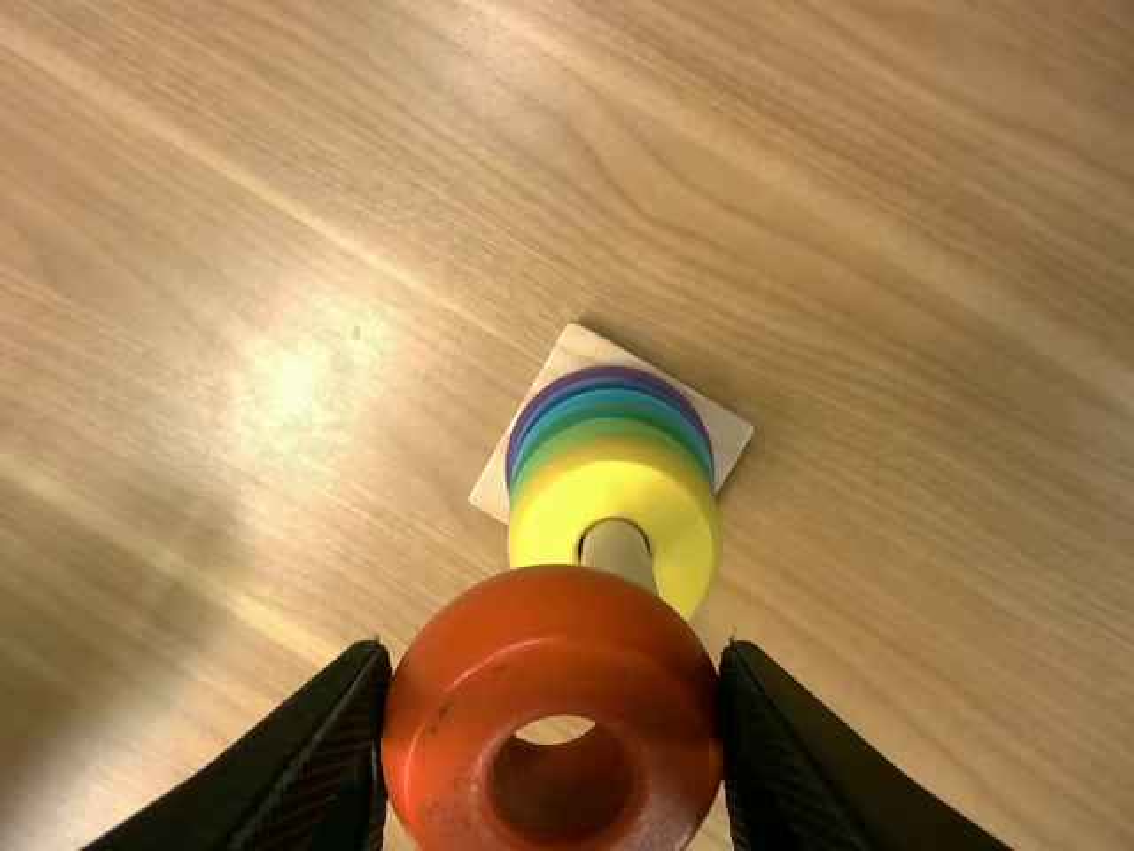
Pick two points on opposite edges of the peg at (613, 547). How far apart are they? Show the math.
Actual span ≈ 1.6 cm
Endpoints: (585, 536), (652, 562)
Apparent span = √((652 − 585)² + (562 − 536)²) = 72 px
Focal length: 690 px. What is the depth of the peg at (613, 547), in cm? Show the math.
Depth = focal length × actual span / apparent span = 690 × 1.6 / 72 = 15.3 cm
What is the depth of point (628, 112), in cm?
27.3
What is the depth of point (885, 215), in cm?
27.3
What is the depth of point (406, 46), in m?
0.274
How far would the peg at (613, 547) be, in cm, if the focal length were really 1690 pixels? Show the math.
Depth = focal length × actual span / apparent span = 1690 × 1.6 / 72 = 37.6 cm
